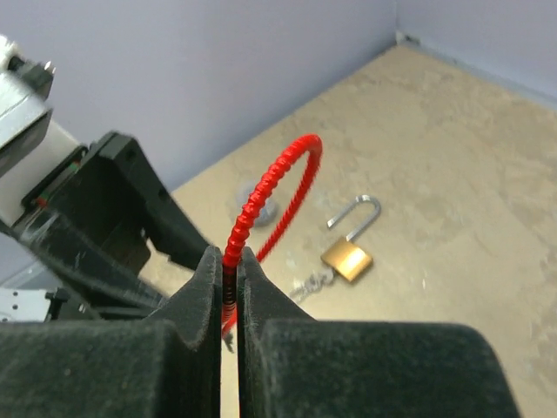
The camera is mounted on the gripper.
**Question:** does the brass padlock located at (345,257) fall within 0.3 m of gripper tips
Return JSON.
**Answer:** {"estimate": false}

